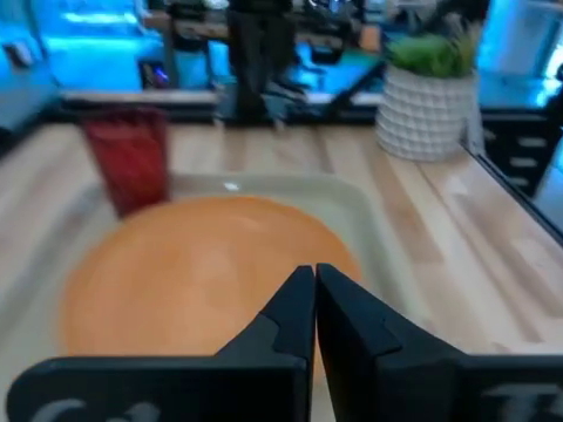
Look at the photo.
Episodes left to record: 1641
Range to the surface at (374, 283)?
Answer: Approximately 14.5 inches.
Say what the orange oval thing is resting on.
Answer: A pale tray
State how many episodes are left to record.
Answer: There are 1641 episodes left to record.
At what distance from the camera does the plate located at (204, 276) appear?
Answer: 14.6 inches, roughly.
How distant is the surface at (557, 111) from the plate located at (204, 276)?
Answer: The distance is about 28.7 inches.
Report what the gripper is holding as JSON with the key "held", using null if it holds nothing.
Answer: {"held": null}
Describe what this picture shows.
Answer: A black gripper is in front of a pale tray with an orange oval plate and a red cup on a striped wooden table, with a potted plant in a white textured pot behind.
